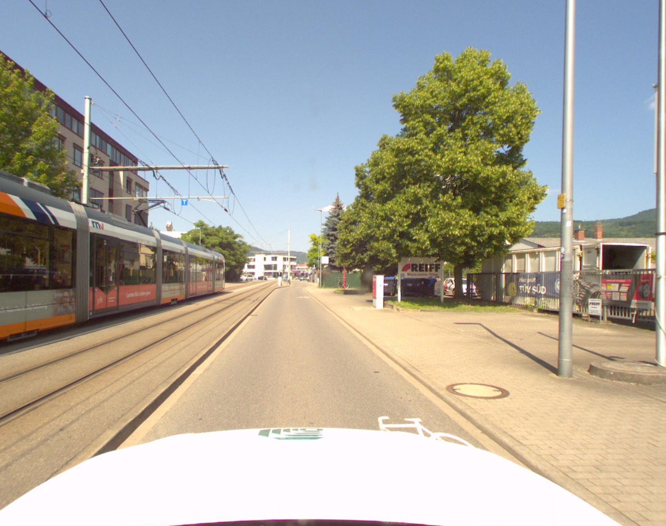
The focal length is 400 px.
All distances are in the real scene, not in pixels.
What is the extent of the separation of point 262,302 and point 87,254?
14175 millimetres

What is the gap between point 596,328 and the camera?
484 inches

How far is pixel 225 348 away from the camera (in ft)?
27.0

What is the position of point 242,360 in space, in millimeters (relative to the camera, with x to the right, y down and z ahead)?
(-1687, 1768, 7054)

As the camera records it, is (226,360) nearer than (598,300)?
Yes

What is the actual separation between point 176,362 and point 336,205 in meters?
50.7

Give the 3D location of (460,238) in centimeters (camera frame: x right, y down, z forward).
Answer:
(490, -92, 1654)

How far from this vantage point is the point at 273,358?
7.31 metres

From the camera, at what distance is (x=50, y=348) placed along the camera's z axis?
22.1ft

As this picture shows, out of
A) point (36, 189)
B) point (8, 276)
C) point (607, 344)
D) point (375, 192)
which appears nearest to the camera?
point (8, 276)

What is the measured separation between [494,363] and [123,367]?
19.6 feet

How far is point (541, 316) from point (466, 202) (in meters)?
5.37

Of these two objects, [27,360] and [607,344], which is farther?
[607,344]

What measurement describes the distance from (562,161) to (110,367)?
7330mm

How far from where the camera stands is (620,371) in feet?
19.4

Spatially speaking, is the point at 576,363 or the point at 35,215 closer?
the point at 576,363

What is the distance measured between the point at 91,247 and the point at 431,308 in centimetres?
1297

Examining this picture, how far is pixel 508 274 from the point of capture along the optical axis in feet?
64.2

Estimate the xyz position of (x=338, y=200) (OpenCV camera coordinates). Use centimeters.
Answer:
(48, -858, 5644)

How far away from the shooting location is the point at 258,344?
8914mm

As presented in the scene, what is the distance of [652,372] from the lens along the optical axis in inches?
230

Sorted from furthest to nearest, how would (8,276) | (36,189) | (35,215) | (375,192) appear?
(375,192) → (36,189) → (35,215) → (8,276)

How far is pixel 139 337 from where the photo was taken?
8.37 meters
